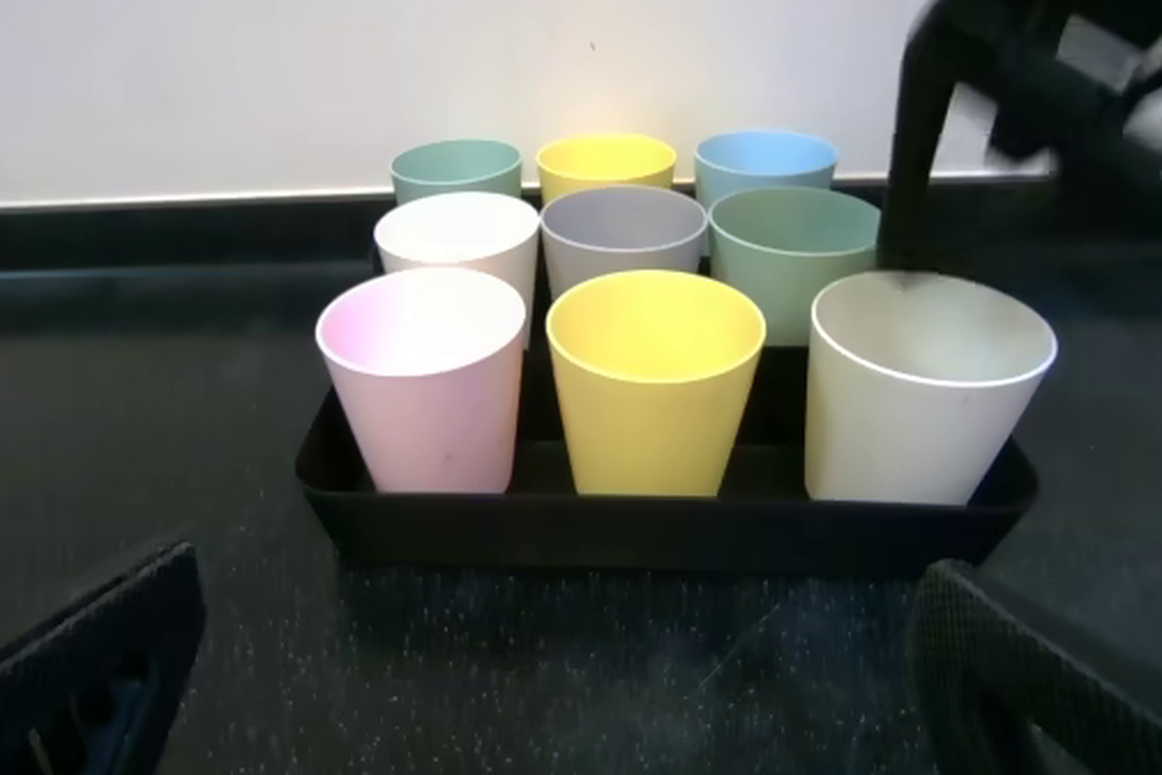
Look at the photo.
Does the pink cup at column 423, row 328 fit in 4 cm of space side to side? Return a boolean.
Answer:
false
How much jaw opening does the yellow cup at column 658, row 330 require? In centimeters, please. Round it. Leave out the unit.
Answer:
6
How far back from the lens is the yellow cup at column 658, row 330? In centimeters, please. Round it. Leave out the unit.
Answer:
29
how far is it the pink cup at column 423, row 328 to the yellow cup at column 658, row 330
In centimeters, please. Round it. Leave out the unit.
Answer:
9
